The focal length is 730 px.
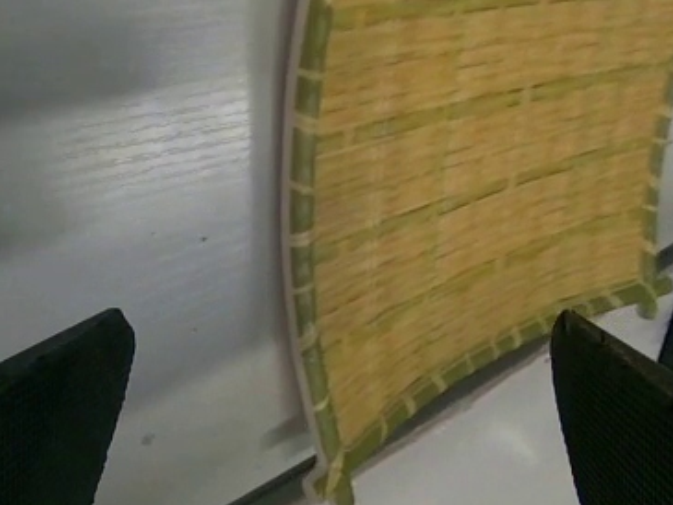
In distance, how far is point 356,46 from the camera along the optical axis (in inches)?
7.55

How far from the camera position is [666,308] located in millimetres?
426

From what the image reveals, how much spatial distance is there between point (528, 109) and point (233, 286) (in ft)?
0.414

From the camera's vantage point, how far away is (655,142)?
32.5cm

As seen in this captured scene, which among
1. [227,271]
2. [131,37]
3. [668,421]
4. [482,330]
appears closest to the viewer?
[668,421]

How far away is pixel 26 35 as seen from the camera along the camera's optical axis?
14.1 cm

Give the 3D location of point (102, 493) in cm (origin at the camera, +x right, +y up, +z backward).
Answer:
(-6.5, -6.7, -20.3)

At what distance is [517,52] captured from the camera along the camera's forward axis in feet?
0.781

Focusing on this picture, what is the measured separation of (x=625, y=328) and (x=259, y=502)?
0.795 feet

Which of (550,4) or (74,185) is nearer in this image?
(74,185)

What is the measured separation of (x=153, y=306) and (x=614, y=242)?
0.229m

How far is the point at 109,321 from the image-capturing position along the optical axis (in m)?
0.140

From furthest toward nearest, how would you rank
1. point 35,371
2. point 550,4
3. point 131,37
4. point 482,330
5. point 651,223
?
point 651,223 → point 482,330 → point 550,4 → point 131,37 → point 35,371

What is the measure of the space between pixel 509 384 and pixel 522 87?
0.145 meters

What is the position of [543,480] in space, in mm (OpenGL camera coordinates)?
(117, -129, -406)

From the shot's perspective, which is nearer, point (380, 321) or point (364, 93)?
point (364, 93)

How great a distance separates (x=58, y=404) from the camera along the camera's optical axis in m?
0.116

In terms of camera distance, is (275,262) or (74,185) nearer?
(74,185)

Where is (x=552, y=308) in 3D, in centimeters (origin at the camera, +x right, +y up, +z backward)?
(9.7, -2.5, -32.1)

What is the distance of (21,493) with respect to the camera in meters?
0.105

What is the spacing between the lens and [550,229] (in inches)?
11.76

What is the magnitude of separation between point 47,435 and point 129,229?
0.071 metres

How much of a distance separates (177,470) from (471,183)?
134mm
